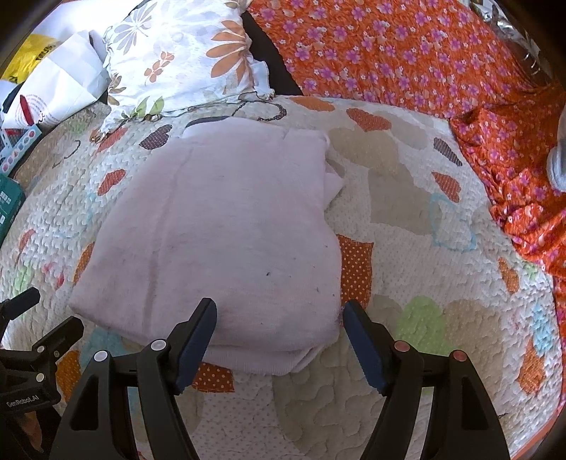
1. Which of the pale pink garment near (226, 226) and the point at (103, 171) is at the greater distance from the camera?
the point at (103, 171)
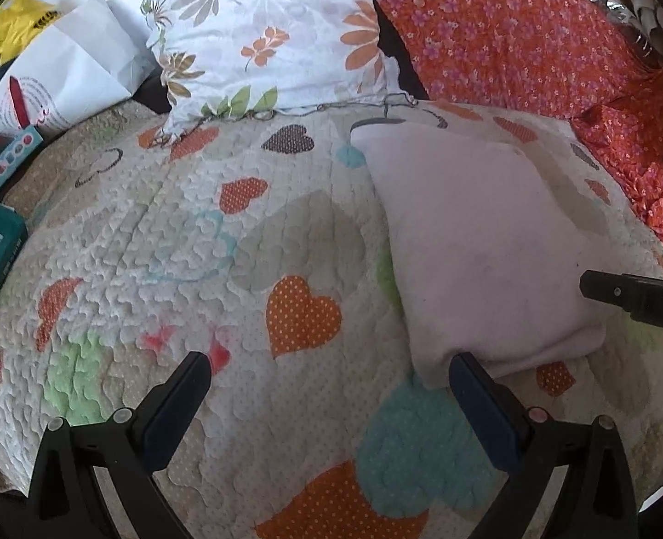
2. Which of the pale pink folded garment near (481, 257) and the floral pillow near (270, 41) is at the greater distance from the camera?
the floral pillow
